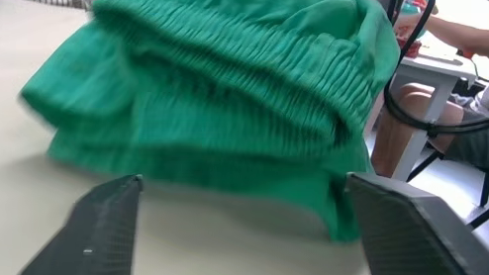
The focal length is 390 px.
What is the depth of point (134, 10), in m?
0.198
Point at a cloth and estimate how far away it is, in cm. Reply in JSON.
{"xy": [229, 66], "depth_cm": 18.5}
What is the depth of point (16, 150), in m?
0.228
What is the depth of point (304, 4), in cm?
19.4
